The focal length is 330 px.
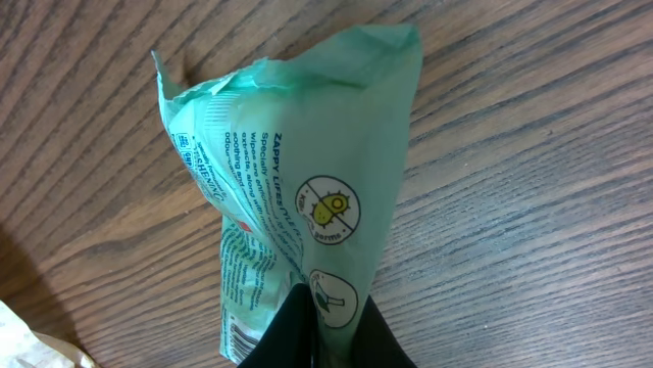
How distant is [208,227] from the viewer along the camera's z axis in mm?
136

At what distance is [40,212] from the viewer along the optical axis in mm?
147

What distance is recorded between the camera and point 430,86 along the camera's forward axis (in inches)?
3.98

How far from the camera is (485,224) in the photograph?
117mm

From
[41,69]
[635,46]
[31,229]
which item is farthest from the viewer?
[31,229]

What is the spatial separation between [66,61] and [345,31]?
0.100 meters

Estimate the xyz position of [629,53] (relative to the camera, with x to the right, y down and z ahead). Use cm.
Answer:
(8.2, -3.6, 9.0)

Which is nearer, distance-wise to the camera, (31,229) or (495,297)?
(495,297)

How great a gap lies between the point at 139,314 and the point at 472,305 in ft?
0.516

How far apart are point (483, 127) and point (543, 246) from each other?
5.1 centimetres

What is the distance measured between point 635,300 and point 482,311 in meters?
0.052

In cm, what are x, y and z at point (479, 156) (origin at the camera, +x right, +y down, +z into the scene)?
(4.9, -0.9, 10.7)

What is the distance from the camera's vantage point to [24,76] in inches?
4.76

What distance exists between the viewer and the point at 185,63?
4.33 inches

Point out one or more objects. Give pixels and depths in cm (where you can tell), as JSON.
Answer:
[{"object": "green packet", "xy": [305, 175]}, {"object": "wood table", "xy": [531, 204], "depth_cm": 11.1}]

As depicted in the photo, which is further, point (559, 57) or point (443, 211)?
point (443, 211)

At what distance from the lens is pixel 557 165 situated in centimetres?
10.5

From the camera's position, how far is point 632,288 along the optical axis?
0.118m
